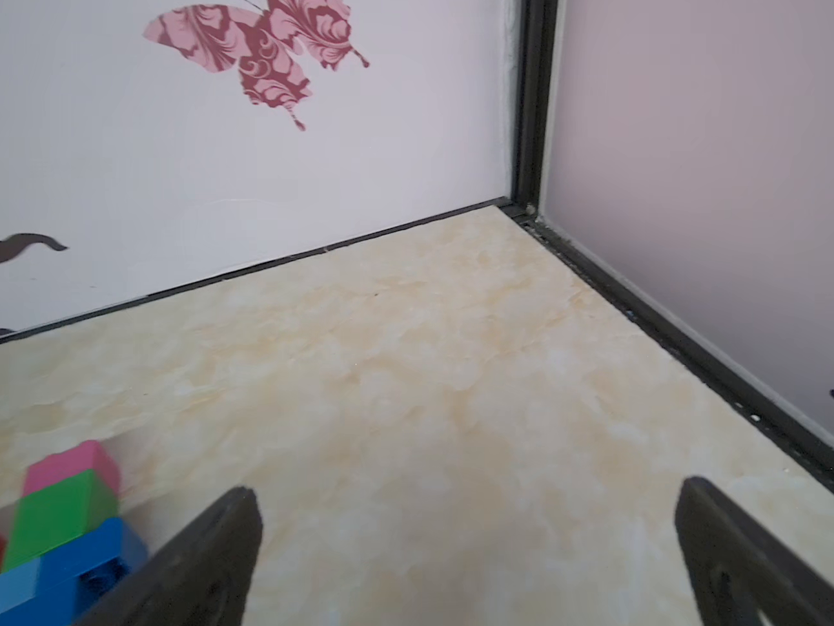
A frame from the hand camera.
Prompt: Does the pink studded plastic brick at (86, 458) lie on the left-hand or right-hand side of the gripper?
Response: left

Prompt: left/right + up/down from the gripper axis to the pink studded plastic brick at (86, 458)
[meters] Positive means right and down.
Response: (-0.219, 0.116)

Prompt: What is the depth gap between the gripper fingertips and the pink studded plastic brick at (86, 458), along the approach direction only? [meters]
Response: 0.110

